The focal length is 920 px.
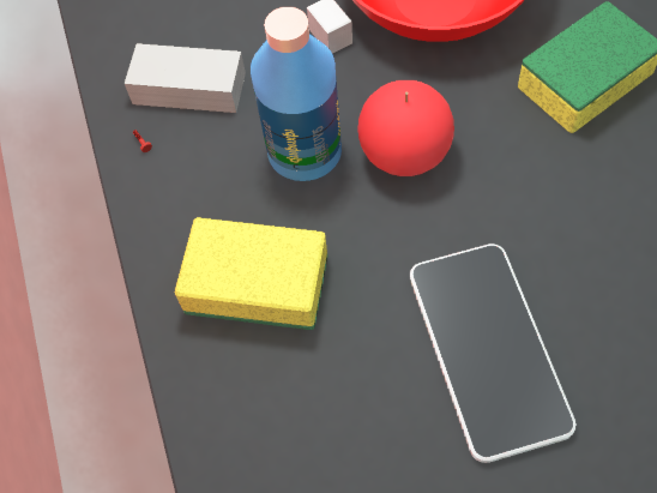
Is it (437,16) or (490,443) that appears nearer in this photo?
(490,443)

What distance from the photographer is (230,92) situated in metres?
0.76

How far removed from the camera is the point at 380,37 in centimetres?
81.5

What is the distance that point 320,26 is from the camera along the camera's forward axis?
2.592ft

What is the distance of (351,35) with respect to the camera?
2.633 ft

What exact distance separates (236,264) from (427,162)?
0.17 m

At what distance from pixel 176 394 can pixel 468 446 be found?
0.695 feet

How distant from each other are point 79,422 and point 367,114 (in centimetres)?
97.3

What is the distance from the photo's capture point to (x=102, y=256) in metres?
1.63

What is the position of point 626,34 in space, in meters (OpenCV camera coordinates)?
(0.248, -0.177, 0.755)

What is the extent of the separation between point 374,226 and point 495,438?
0.631ft

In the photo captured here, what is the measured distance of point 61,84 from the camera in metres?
1.82

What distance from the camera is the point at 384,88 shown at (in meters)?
0.71

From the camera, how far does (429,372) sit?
0.67m

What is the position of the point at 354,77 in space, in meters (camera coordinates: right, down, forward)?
(0.022, -0.147, 0.796)
